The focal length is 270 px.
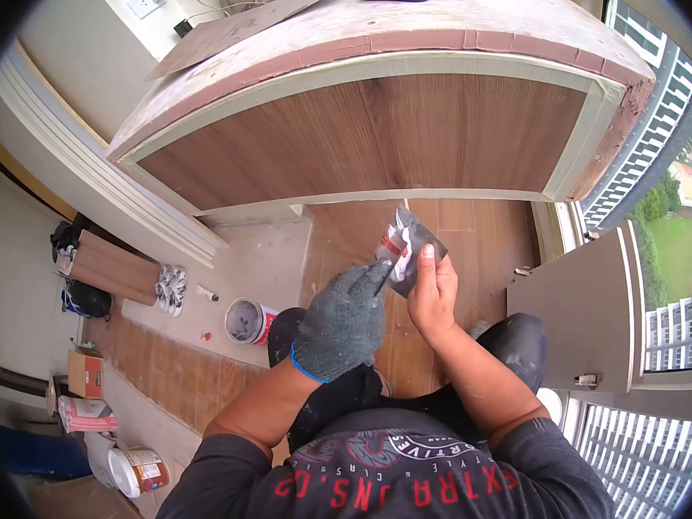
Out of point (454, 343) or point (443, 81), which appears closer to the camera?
point (443, 81)

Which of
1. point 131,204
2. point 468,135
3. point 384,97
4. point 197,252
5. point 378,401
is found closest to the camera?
point 384,97

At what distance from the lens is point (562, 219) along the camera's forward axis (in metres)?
0.614

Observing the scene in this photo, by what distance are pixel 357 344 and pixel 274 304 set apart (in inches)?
35.17

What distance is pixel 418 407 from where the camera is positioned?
0.414 meters

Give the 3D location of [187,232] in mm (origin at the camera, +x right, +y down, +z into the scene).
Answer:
(-721, -124, 1046)

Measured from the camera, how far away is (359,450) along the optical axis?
25.1 cm

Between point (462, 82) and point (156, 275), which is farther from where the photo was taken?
point (156, 275)

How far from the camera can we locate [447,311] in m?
0.313

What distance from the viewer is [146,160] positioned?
321 mm

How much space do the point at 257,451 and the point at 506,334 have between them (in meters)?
0.427

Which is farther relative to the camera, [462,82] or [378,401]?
[378,401]

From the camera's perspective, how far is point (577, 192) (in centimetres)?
26.7

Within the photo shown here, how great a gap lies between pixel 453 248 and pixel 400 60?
826mm

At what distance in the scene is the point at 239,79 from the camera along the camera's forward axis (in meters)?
0.201

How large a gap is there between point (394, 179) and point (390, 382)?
2.318 ft

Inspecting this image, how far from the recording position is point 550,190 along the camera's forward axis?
0.277m

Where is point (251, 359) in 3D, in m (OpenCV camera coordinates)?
(-0.400, 0.420, 1.015)

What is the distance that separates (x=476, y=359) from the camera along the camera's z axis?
12.31 inches

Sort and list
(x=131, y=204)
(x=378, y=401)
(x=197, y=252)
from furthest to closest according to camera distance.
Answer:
(x=197, y=252) → (x=131, y=204) → (x=378, y=401)

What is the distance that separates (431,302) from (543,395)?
0.526 metres

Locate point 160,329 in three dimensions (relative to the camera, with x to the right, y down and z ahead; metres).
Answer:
(-1.057, 0.391, 1.201)

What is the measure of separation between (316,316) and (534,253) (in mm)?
863
